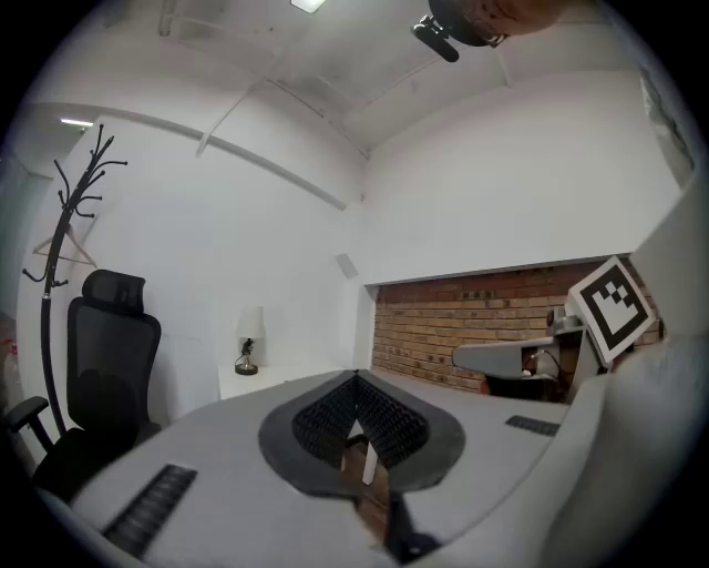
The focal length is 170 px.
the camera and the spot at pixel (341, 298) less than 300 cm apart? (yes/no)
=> Yes
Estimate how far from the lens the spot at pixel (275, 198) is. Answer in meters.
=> 1.134 m, roughly.
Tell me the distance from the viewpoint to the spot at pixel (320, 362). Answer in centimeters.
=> 125.0 cm from the camera.
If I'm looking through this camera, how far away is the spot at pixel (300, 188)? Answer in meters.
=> 1.300 m, roughly.
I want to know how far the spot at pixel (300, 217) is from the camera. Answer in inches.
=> Looks like 50.4 in.
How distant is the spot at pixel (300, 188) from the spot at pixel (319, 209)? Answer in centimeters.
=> Around 25.0 cm, point to point.
